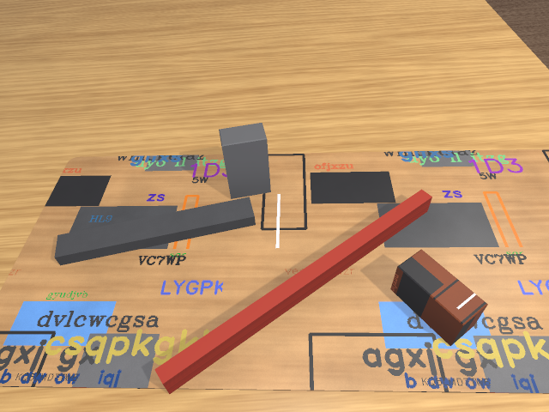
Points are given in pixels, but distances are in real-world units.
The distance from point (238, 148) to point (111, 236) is 141 mm.
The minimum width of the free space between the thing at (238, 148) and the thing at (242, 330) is 102 mm.
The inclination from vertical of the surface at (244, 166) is 0°.
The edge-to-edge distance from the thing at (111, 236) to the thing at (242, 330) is 77 mm.
